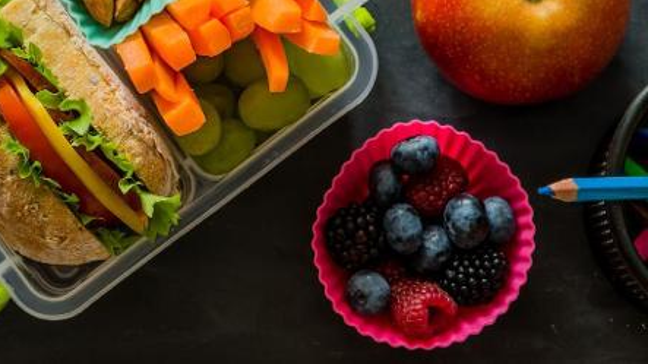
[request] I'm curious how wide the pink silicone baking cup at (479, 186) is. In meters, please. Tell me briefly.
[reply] 0.070 m, roughly.
